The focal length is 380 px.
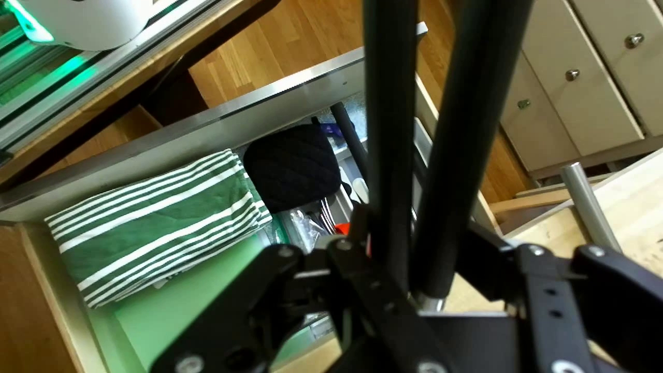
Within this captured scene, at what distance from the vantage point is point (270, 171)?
2.467 ft

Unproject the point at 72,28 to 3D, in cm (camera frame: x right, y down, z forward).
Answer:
(-31.5, -19.2, 45.8)

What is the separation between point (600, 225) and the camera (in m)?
0.415

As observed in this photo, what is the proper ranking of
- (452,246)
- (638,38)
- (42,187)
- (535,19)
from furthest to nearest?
(535,19)
(638,38)
(42,187)
(452,246)

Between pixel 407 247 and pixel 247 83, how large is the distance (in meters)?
1.330

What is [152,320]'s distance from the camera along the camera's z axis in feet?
2.278

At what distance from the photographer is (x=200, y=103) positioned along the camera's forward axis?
30.40 inches

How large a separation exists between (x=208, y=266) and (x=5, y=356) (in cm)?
96.8

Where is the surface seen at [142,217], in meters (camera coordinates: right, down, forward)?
(-0.330, 0.052, 0.655)

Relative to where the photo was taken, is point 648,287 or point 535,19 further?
point 535,19

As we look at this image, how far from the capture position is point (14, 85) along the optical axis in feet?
1.598

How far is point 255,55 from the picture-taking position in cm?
138.9

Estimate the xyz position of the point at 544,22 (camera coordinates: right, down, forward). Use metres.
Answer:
(0.595, -0.468, 1.076)

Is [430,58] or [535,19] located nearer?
[535,19]

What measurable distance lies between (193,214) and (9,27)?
35.9cm

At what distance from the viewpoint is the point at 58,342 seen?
119.4cm

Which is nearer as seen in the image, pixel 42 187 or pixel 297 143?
pixel 42 187

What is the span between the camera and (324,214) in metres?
0.789

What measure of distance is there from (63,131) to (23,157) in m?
0.060

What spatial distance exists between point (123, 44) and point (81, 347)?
0.503 m

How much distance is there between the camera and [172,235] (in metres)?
0.654

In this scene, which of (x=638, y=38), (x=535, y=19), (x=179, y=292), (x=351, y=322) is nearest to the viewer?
(x=351, y=322)

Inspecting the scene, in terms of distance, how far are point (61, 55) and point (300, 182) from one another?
1.367 ft
